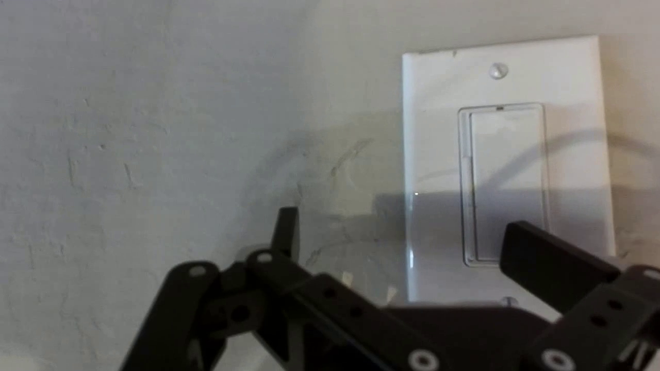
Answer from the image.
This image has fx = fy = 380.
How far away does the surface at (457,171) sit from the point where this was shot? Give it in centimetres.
16 centimetres or so.
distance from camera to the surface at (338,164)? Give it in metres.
Its depth is about 0.18 metres.
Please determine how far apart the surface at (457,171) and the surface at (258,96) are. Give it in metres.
Roughly 0.10 metres in a straight line.
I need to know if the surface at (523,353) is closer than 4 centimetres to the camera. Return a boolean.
False
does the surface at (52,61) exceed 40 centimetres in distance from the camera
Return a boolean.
False
